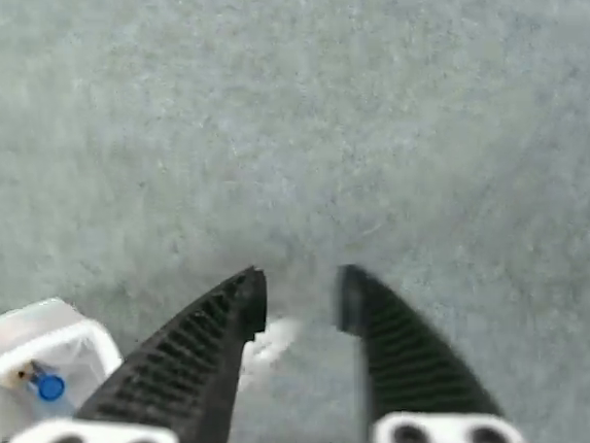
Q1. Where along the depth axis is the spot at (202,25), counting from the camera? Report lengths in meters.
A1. 0.333 meters.

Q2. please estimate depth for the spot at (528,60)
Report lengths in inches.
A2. Somewhere near 13.4 inches.

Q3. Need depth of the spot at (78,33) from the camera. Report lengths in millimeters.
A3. It's roughly 329 millimeters from the lens.

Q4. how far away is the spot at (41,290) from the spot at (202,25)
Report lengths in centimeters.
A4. Roughly 21.0 centimeters.

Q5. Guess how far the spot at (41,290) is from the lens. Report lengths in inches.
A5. Maybe 12.0 inches.

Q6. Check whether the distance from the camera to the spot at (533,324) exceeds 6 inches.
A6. Yes.

